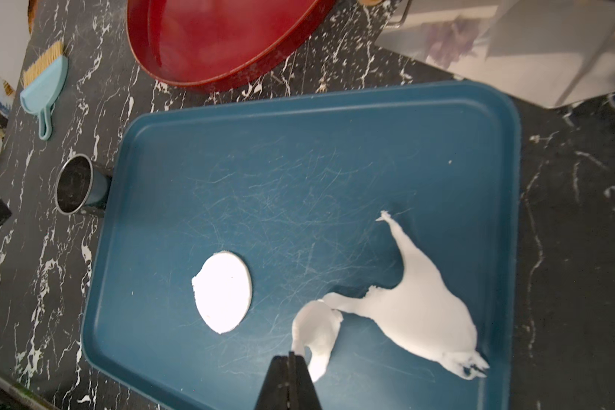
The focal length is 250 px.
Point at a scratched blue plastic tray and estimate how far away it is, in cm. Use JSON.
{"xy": [266, 180], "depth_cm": 22.8}
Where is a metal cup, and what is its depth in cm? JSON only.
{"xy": [83, 183], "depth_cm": 30.3}
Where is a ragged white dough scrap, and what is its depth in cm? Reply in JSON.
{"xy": [419, 314], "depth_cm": 16.4}
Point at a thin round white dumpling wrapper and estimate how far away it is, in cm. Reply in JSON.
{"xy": [221, 283], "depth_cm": 22.4}
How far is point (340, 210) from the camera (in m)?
0.197
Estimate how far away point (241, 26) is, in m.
0.277
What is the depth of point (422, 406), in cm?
15.9
